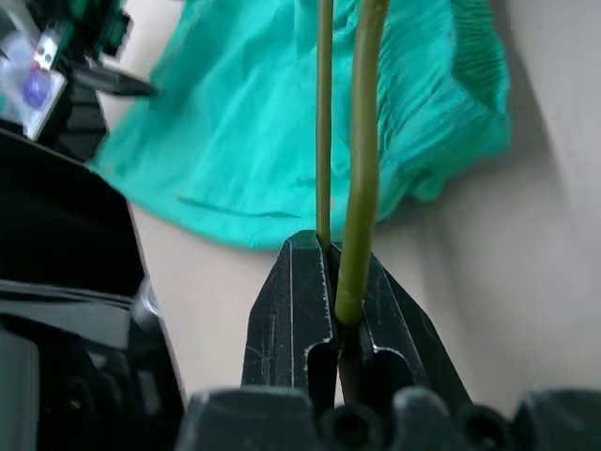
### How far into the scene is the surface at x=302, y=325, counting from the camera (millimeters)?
60 mm

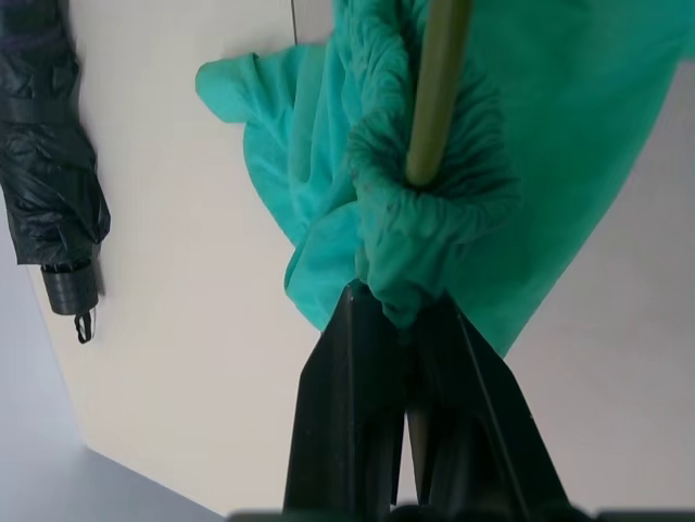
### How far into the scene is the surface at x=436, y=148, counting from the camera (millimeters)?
62 mm

